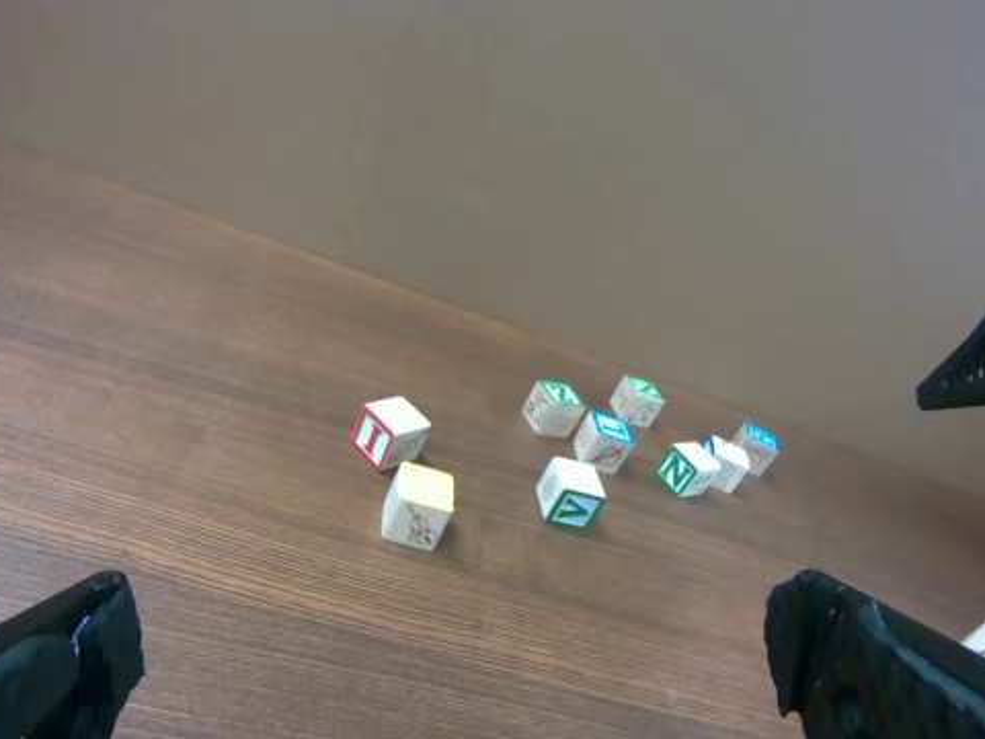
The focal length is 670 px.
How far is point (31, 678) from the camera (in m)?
0.07
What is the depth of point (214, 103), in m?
0.55
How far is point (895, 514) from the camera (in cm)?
63.0
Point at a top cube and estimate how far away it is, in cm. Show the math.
Location: (635, 401)
Opposite edges: (616, 388), (658, 414)
Size in the image = √((658 − 616)² + (414 − 388)²) = 49 px
Real size ≈ 4.1 cm
Distance = focal length × real size ÷ size in the image = 670 × 4.1 ÷ 49 = 56.1 cm
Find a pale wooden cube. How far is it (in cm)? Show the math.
Location: (388, 438)
Opposite edges: (364, 457), (414, 407)
Size in the image = √((414 − 364)² + (457 − 407)²) = 71 px
Real size ≈ 4.1 cm
Distance = focal length × real size ÷ size in the image = 670 × 4.1 ÷ 71 = 38.7 cm
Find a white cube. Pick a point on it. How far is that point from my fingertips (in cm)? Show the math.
Where the fingertips would meet: at (458, 606), depth ≈ 9.5 cm
White cube: at (415, 510), depth ≈ 33.6 cm
Ahead = object depth − fingertip depth = 33.6 − 9.5 = 24.1 cm
Right of the fingertips ≈ -2.4 cm
Down from the fingertips ≈ 3.6 cm
Straight-line distance = √(ahead² + right² + down²) = √(24.1² + (-2.4)² + 3.6²) = 24.5 cm
